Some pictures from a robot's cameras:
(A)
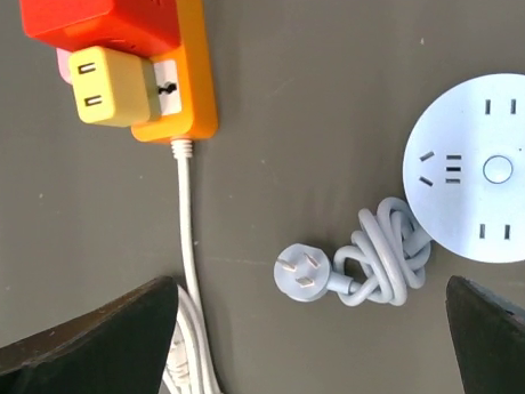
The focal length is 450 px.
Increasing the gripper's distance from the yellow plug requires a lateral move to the right.
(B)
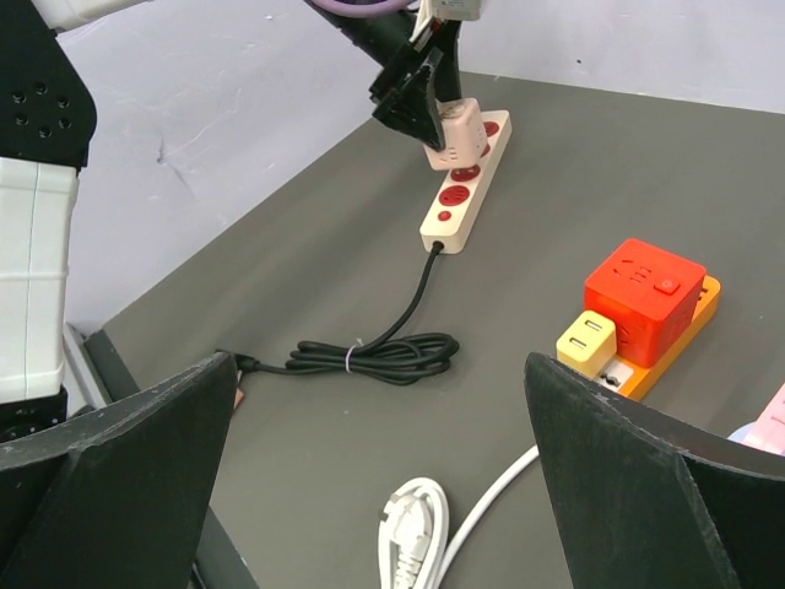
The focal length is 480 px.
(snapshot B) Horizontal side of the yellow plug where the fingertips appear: left
